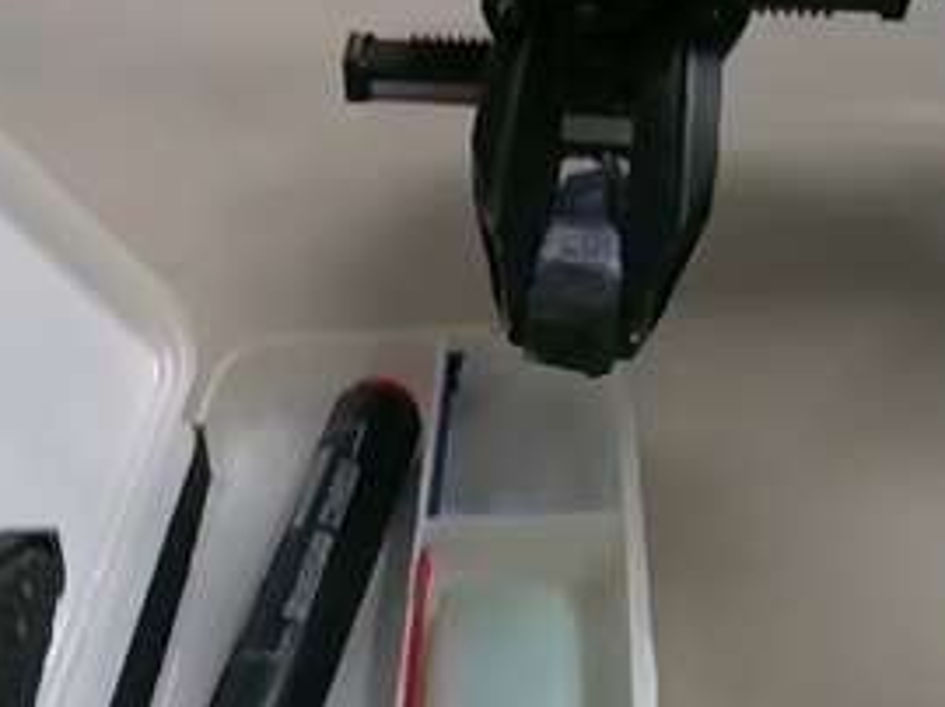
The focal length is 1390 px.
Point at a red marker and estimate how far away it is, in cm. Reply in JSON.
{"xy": [285, 663], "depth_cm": 22.3}
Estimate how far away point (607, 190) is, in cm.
23.9
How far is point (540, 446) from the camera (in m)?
0.277
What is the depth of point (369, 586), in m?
0.248
